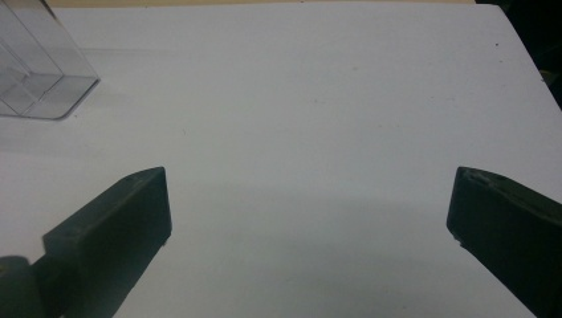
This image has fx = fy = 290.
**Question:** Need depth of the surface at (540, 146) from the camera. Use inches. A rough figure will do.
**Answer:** 7

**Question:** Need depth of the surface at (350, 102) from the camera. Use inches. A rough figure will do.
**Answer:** 9

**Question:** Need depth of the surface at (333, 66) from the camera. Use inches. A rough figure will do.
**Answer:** 10

